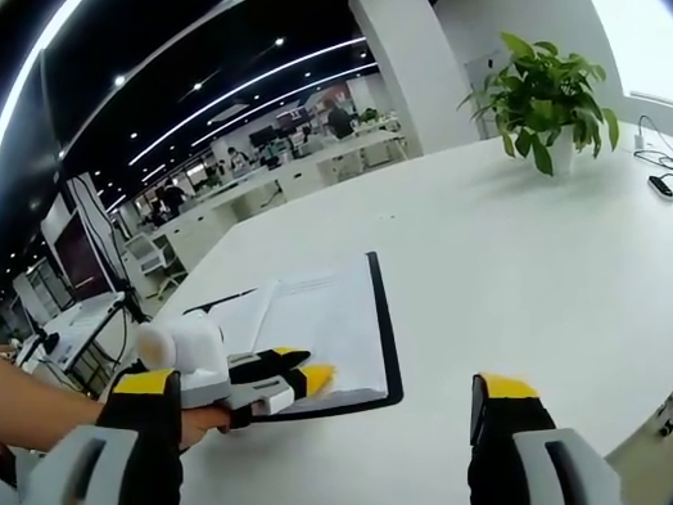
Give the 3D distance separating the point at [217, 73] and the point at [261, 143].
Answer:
About 6.8 ft.
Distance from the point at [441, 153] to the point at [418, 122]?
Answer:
Looks like 5.8 ft.
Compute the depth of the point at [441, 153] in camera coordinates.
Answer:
It's 3.4 ft away.
